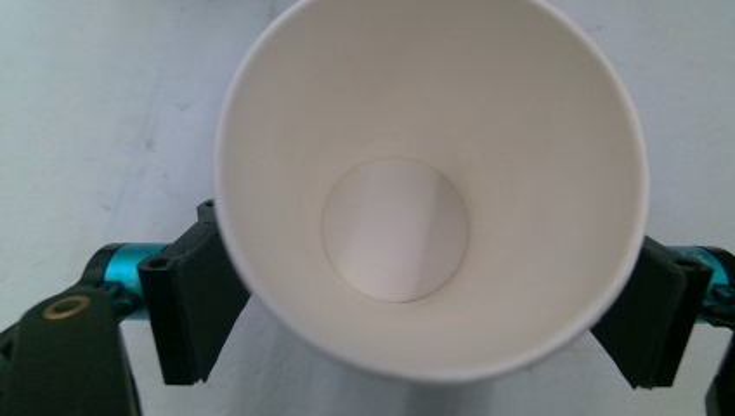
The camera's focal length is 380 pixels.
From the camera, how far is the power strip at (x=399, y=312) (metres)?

No power strip in this image.

Locate the cup and estimate the distance from the camera (metres).

(x=408, y=174), 0.145m

